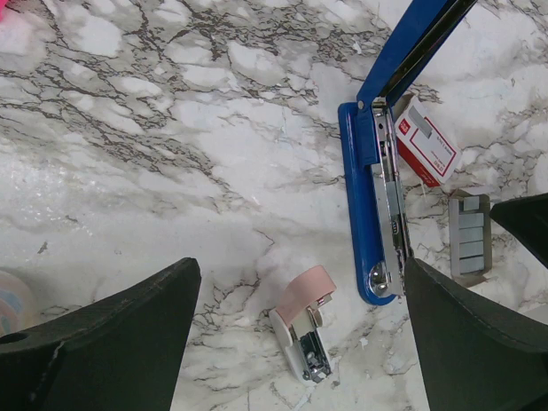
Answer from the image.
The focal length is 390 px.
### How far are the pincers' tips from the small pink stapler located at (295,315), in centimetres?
roughly 7.8 centimeters

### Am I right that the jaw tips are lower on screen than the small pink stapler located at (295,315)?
no

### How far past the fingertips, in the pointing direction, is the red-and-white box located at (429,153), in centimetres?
roughly 15.1 centimeters

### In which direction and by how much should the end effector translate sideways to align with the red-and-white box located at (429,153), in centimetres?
9.5 centimeters right

